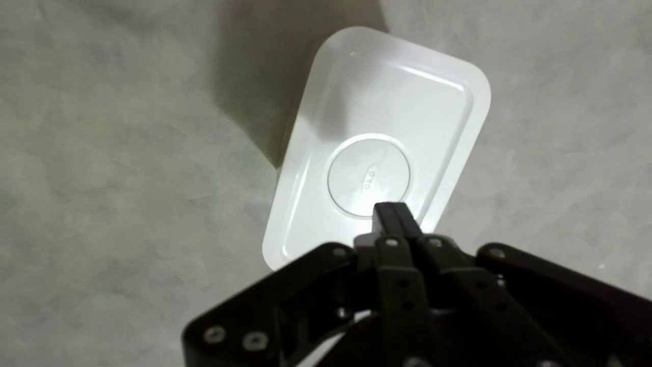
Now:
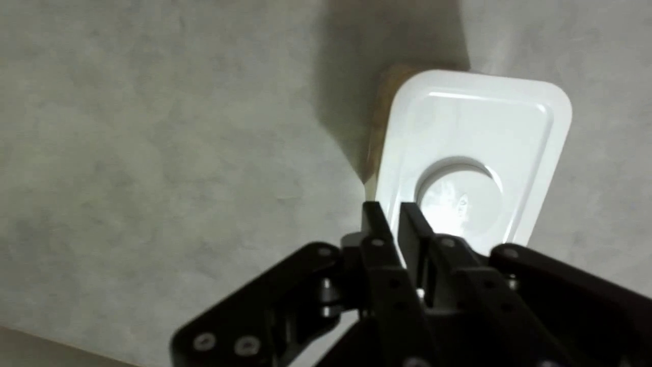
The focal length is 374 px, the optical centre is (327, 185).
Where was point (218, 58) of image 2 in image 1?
[92, 48]
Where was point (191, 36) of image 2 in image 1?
[56, 26]
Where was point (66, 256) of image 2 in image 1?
out of view
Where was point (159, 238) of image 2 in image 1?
[59, 262]
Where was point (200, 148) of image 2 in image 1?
[90, 153]
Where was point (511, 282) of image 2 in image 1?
on the gripper
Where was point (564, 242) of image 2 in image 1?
[488, 206]
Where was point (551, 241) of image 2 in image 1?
[476, 207]
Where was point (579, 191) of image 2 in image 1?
[494, 153]
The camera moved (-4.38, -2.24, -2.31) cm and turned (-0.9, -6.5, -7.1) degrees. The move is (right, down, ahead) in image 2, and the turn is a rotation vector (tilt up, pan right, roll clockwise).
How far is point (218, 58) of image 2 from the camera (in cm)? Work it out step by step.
Match in image 1: (92, 48)
Lens distortion: small
Corrected for the turn = (92, 48) rotated by (0.9, 6.5, 7.1) degrees = (164, 26)
Shift in x = 164 - 218 = -54 px
Pixels from centre = 164 - 327 = -163 px
Depth = (focal length * move right - pixels from centre * move ahead) / shift = (374 * (-4.38) - (-163) * (-2.31)) / (-54) = (-1638.12 - 376.53) / (-54) = -2014.65 / (-54) = 37.3 cm
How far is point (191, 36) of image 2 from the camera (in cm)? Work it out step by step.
Match in image 1: (56, 26)
Lens distortion: small
Corrected for the turn = (56, 26) rotated by (0.9, 6.5, 7.1) degrees = (134, 2)
Shift in x = 134 - 191 = -57 px
Pixels from centre = 134 - 327 = -193 px
Depth = (focal length * move right - pixels from centre * move ahead) / shift = (374 * (-4.38) - (-193) * (-2.31)) / (-57) = (-1638.12 - 445.83) / (-57) = -2083.95 / (-57) = 36.6 cm
